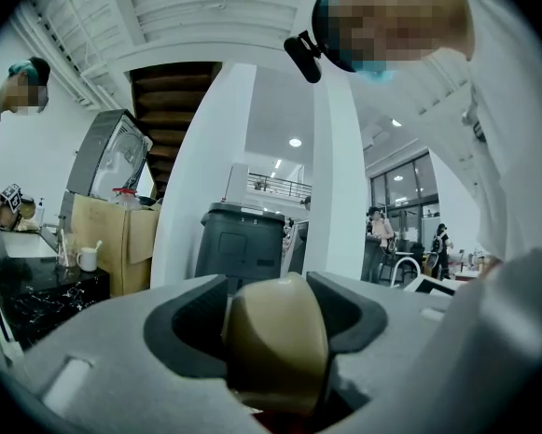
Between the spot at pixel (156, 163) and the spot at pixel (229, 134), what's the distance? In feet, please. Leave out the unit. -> 5.1
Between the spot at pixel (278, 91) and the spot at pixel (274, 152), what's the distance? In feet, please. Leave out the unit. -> 8.2
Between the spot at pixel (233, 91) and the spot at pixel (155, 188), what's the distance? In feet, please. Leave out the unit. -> 8.0
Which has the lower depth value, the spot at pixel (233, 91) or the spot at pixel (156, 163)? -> spot at pixel (233, 91)
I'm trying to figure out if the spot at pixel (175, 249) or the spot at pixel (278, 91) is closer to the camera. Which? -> spot at pixel (175, 249)
